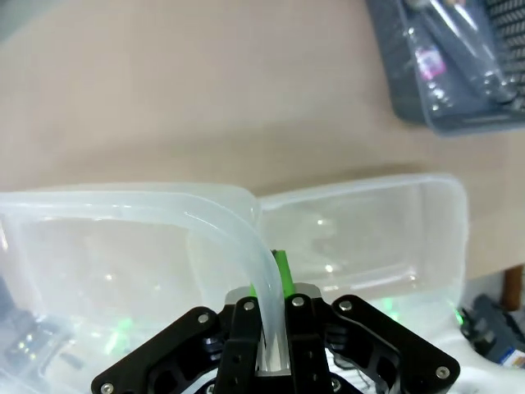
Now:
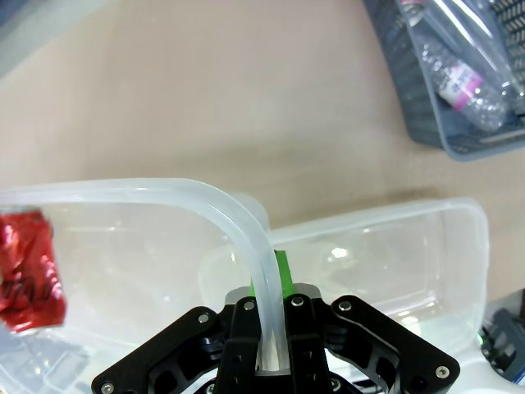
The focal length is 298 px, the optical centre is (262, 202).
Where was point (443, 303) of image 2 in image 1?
[423, 277]
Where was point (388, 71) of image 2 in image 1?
[377, 50]
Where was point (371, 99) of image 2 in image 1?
[359, 76]
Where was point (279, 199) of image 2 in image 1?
[266, 167]
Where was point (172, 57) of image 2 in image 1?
[168, 27]
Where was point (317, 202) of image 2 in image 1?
[303, 171]
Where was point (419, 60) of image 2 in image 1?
[408, 41]
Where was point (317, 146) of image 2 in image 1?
[306, 117]
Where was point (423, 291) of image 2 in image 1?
[403, 264]
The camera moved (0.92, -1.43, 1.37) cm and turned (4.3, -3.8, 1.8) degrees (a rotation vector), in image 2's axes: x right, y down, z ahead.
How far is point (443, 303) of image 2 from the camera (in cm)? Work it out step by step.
Same point in image 1: (423, 277)
Lens distortion: too large to triangulate
Estimated depth ≈ 37.7 cm
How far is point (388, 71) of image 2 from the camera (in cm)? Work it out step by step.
Same point in image 1: (377, 50)
Lens distortion: too large to triangulate
Estimated depth ≈ 32.0 cm
